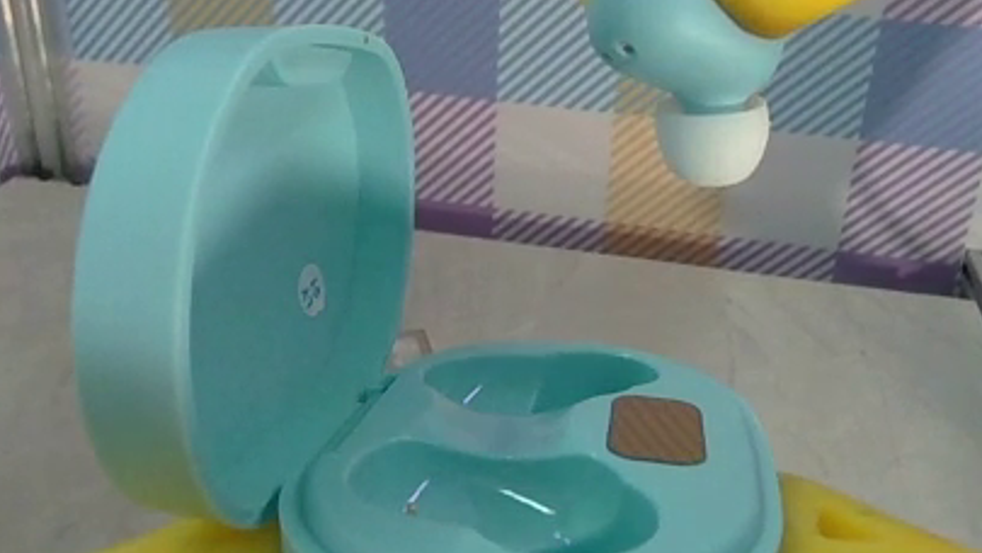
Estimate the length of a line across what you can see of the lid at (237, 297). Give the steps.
Physical size ≈ 3.4 cm
Opposite edges: (213, 517), (268, 27)
Size in the image = √((268 - 213)² + (517 - 27)²) = 493 px
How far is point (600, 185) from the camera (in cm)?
72.9
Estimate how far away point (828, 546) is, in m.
0.070
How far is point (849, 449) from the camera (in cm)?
48.4
